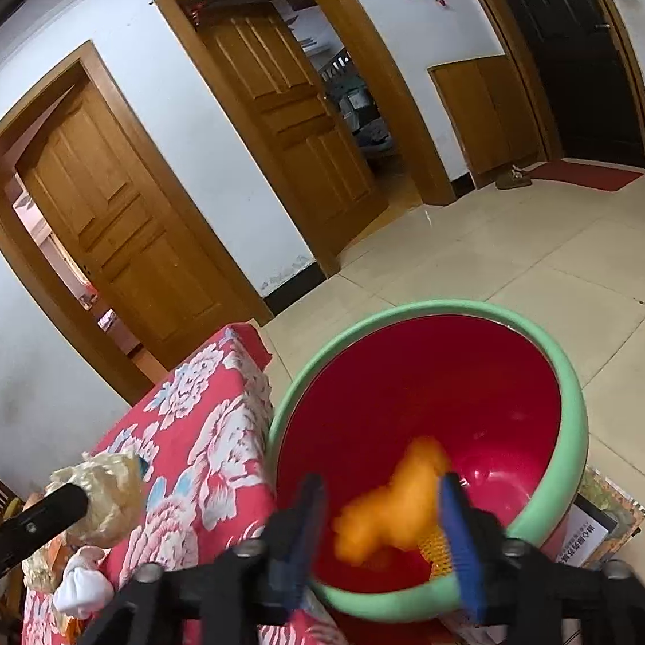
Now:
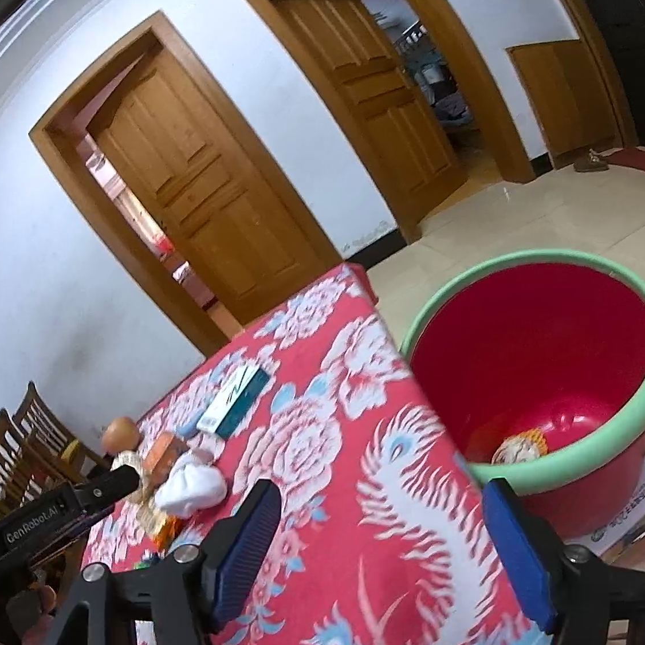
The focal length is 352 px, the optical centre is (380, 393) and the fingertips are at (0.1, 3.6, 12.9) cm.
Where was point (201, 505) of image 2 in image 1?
[92, 609]
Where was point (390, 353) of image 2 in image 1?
[247, 450]
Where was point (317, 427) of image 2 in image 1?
[179, 535]
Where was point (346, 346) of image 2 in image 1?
[211, 436]
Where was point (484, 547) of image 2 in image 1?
out of view
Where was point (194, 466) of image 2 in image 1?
[81, 570]
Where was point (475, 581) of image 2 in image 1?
out of view
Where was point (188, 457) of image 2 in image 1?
[76, 559]
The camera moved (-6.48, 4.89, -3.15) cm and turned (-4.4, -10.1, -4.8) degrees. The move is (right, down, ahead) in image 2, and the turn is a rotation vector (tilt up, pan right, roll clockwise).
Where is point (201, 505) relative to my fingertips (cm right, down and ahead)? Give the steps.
In image 1: (92, 609)
Lens distortion: too large to triangulate
Depth by eye ~ 25.2 cm
Right of the camera ~ -14.7 cm
Down from the camera ~ 9.3 cm
Offset = (right, down, depth) - fingertips = (-14.7, 9.3, 25.2) - (0.1, 3.6, 12.9) = (-14.8, 5.7, 12.3) cm
Between the fingers? no
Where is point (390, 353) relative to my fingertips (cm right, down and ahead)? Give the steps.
In image 1: (247, 450)
Lens distortion: too large to triangulate
Depth by eye ~ 28.9 cm
Right of the camera = (x - centre x) * depth / focal length = (390 - 380) * 28.9 / 352 = 0.8 cm
Down from the camera = (y - centre y) * depth / focal length = (353 - 393) * 28.9 / 352 = -3.3 cm
Offset = (right, down, depth) - fingertips = (0.8, -3.3, 28.9) - (0.1, 3.6, 12.9) = (0.7, -6.9, 16.0) cm
Between the fingers? no
